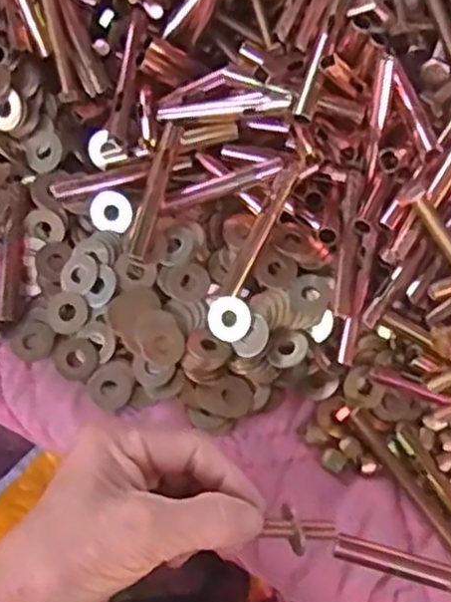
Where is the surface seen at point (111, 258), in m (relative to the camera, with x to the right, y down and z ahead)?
(-0.067, -0.024, 0.439)

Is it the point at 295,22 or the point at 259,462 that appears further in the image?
the point at 295,22

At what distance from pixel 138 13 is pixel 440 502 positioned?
1.114ft

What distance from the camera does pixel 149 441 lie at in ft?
1.042

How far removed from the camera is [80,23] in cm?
46.2

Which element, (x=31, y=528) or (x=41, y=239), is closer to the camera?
(x=31, y=528)

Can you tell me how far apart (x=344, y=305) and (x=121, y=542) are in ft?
0.639

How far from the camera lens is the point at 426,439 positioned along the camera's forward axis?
417mm

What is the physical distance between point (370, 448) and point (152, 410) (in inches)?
4.95

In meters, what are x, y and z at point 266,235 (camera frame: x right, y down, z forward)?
(0.024, -0.037, 0.430)

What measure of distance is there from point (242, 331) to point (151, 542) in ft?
0.526

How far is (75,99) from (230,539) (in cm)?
28.5

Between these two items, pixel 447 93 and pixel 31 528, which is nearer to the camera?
pixel 31 528

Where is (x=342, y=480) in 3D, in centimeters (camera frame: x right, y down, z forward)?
(6.6, 10.1, 40.6)

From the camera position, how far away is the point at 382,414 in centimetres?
42.2

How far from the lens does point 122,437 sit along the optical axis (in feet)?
1.029

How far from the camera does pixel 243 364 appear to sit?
42.0cm

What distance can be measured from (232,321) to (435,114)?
6.60 inches

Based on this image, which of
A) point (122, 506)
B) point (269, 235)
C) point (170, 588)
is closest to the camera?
point (122, 506)

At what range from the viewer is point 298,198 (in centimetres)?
44.6

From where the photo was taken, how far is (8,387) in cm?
42.1

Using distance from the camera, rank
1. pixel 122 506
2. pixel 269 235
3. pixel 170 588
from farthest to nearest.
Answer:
1. pixel 269 235
2. pixel 170 588
3. pixel 122 506

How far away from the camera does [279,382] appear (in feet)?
1.397
